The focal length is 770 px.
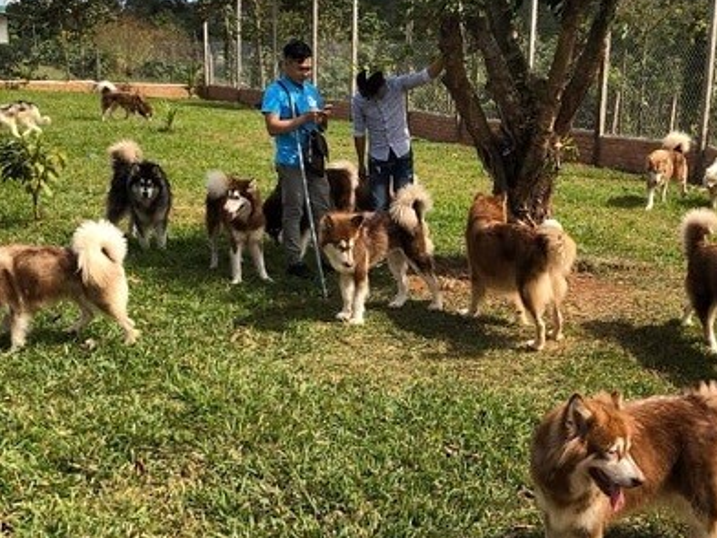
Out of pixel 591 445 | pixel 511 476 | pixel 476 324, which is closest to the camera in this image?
pixel 591 445

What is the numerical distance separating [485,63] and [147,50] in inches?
1399

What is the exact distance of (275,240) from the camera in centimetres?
1039

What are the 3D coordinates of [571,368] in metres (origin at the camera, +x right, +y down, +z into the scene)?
(1.76, 0.82, 6.16)

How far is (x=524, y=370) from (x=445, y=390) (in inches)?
31.8

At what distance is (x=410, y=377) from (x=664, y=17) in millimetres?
19449

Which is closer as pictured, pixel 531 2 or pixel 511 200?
pixel 511 200

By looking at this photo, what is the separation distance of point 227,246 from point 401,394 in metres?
4.65

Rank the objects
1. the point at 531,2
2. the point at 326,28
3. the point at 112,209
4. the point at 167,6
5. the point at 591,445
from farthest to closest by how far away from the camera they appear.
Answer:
the point at 167,6
the point at 326,28
the point at 531,2
the point at 112,209
the point at 591,445

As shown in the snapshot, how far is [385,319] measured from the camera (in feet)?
24.8

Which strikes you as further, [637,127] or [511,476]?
[637,127]

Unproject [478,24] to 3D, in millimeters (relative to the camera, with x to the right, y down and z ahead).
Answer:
(1275, -2551, 8225)

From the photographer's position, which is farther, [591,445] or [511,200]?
[511,200]

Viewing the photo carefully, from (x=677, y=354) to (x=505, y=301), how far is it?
6.80 feet

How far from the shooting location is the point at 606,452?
10.5ft

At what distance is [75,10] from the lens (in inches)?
1692

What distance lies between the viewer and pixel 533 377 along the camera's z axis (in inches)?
239

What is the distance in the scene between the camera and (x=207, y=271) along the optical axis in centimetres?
904

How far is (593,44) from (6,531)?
7034mm

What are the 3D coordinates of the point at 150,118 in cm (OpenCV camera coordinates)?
(-611, -444, 2431)

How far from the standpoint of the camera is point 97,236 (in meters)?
6.69

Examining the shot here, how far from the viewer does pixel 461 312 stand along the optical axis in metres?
7.71

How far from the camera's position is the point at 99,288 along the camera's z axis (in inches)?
260
